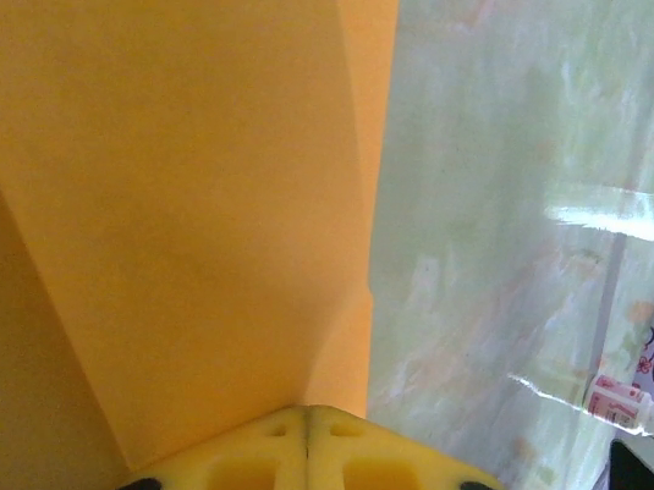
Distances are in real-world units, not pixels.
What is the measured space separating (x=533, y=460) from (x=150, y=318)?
0.27m

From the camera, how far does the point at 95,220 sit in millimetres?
54

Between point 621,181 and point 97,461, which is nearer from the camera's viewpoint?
point 97,461

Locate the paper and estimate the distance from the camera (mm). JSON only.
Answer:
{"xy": [192, 179], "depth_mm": 63}

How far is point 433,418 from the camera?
0.14 metres

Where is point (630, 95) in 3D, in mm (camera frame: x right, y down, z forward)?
(135, -66, 220)

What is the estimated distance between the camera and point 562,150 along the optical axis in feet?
0.56

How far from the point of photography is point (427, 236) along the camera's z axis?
0.374 feet

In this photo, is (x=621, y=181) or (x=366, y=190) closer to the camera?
(x=366, y=190)

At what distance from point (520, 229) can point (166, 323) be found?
5.02 inches

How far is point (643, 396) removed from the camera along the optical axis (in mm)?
317

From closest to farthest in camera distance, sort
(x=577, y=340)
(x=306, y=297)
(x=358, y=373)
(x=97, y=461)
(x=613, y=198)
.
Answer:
(x=97, y=461) < (x=306, y=297) < (x=358, y=373) < (x=613, y=198) < (x=577, y=340)

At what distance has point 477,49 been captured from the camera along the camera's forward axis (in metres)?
0.11

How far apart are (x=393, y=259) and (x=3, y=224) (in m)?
0.07

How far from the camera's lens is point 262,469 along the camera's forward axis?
70 millimetres

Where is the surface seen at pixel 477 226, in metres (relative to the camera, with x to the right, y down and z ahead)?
(0.041, -0.005, 0.134)

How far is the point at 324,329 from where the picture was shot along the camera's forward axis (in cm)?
9.3
